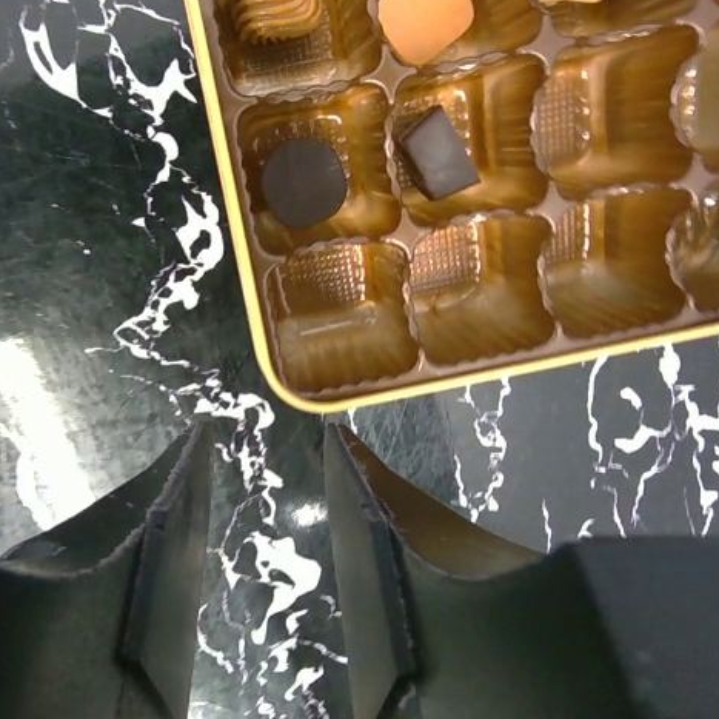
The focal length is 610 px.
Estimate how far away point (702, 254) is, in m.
0.220
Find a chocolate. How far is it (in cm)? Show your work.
Position in the image: (304, 180)
Edges: (286, 142), (320, 222)
Size in the image = sqrt((320 - 286)^2 + (222 - 142)^2) = 87 px
Physical size: about 2.8 cm
Distance from the camera = focal length * physical size / size in the image = 610 * 2.8 / 87 = 19.6 cm
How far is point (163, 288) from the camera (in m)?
0.225
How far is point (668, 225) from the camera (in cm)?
18.5
